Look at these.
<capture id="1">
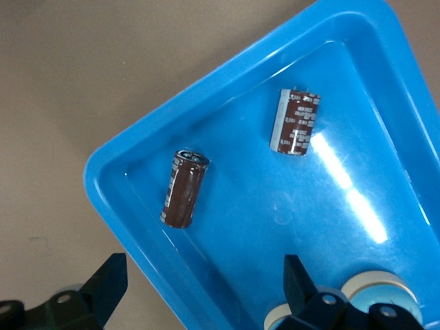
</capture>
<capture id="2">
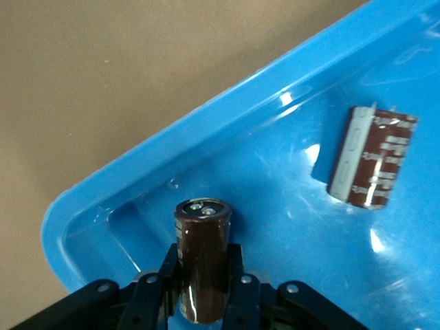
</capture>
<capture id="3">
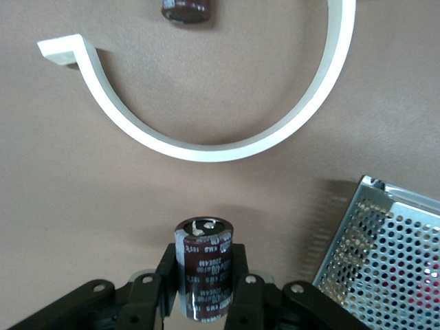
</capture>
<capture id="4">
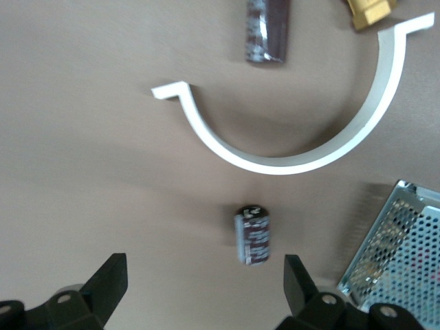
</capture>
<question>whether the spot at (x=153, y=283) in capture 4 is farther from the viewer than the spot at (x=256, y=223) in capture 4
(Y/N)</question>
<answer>Y.</answer>
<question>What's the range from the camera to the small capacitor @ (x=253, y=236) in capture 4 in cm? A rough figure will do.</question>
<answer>23 cm or so.</answer>
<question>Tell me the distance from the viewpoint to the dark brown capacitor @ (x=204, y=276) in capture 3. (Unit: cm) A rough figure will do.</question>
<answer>It's 13 cm away.</answer>
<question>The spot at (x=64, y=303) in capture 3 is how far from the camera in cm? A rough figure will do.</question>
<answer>It's 10 cm away.</answer>
